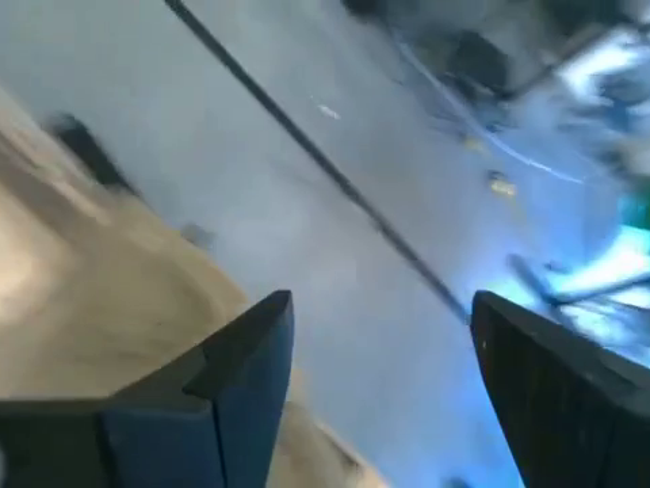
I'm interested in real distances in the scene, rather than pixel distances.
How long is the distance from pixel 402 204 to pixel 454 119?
3.234 feet

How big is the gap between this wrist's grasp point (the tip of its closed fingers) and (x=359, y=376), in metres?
1.559

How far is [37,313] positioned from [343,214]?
5.200 ft

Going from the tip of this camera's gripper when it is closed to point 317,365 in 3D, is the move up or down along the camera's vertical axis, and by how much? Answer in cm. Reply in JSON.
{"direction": "down", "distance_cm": 39.4}

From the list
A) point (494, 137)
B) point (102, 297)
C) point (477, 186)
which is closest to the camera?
point (102, 297)

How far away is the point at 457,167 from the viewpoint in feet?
8.401

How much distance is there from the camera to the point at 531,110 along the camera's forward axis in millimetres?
3636

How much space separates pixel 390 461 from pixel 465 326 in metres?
0.782

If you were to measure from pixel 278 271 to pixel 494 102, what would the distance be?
2.215 m

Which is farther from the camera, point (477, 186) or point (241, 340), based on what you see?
point (477, 186)

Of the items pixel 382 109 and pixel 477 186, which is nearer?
pixel 382 109

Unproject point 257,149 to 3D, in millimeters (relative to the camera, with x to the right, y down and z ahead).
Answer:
(-256, -361, 1698)

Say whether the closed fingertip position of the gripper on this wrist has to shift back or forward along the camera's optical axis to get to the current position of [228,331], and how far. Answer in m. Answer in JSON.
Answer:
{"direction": "back", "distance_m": 0.030}

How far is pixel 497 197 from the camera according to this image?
2725mm

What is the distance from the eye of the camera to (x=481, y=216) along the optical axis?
2.529m

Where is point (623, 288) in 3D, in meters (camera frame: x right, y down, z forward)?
(1.619, 0.238, 2.331)

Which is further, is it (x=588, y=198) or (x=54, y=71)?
(x=588, y=198)

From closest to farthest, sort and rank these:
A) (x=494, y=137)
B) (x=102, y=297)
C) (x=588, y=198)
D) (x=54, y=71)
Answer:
(x=102, y=297) < (x=54, y=71) < (x=494, y=137) < (x=588, y=198)

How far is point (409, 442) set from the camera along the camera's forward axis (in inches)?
63.93

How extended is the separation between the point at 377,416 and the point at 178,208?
0.997m

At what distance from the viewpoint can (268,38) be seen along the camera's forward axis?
198.2 centimetres

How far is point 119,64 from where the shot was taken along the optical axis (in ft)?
4.838

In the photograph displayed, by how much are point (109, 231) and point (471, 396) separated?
1903 mm

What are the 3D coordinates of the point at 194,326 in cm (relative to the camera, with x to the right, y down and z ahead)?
(-10.3, 6.5, 35.0)

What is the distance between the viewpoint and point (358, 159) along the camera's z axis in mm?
2042

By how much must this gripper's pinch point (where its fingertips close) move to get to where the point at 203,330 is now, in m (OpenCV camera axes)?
(-0.109, 0.050, 0.244)

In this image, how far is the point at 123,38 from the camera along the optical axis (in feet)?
4.994
